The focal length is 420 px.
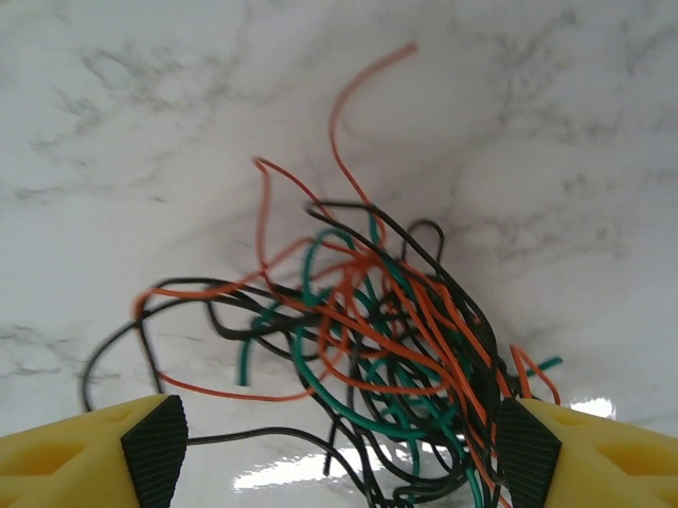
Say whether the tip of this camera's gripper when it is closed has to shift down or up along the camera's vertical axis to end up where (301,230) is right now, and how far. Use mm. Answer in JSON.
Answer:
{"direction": "up", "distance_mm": 48}

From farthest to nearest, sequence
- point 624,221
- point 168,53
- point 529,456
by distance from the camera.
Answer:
point 168,53, point 624,221, point 529,456

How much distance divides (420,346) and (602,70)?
123mm

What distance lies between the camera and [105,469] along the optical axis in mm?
66

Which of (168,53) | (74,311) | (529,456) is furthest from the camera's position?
(74,311)

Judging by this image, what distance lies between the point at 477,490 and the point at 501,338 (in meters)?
0.059

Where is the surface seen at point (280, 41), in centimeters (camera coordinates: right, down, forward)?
(-2.6, -9.6, 18.4)

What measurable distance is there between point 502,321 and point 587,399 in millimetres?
43

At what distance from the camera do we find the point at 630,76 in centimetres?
15.1

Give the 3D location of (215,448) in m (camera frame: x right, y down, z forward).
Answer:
(-0.060, 0.094, 0.203)

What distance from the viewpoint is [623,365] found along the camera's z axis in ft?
0.512

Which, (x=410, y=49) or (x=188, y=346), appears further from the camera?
(x=188, y=346)

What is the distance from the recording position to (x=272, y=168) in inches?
7.41

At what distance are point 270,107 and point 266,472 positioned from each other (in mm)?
170

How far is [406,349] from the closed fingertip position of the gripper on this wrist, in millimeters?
54

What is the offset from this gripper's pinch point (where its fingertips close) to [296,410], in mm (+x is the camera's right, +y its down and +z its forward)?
(-20, 35, 98)

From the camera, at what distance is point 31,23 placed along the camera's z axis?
0.219 m

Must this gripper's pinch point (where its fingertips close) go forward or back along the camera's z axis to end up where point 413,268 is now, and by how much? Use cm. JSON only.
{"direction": "forward", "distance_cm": 7.8}

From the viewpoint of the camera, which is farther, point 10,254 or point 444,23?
point 10,254

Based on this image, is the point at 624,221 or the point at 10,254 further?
the point at 10,254

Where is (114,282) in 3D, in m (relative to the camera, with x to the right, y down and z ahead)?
(-0.115, 0.013, 0.214)

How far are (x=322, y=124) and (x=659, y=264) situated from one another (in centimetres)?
14.1

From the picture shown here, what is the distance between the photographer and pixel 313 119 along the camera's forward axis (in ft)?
0.598

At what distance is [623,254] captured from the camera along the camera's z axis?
154 mm

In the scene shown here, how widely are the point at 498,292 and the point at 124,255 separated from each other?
0.587 ft

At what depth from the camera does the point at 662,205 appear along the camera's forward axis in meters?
0.150

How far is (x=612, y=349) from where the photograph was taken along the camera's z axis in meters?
0.157
